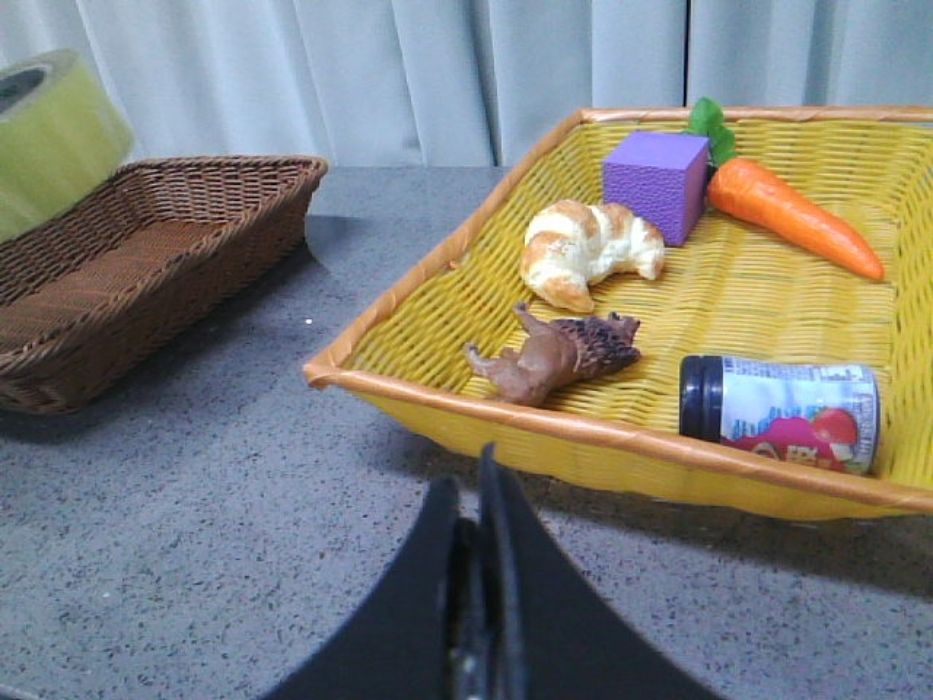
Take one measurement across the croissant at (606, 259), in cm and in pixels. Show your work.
True size ~ 9.5 cm
Endpoints: (523, 251), (662, 265)
Apparent size = sqrt((662 - 523)**2 + (265 - 251)**2) = 140 px
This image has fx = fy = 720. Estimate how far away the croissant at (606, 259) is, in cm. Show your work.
Distance = focal length * true size / apparent size = 720 * 9.5 / 140 = 48.9 cm
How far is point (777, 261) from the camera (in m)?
0.490
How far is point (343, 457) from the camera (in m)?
0.388
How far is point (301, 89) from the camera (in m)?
0.810
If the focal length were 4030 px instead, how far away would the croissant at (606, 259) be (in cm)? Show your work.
Distance = focal length * true size / apparent size = 4030 * 9.5 / 140 = 273.5 cm
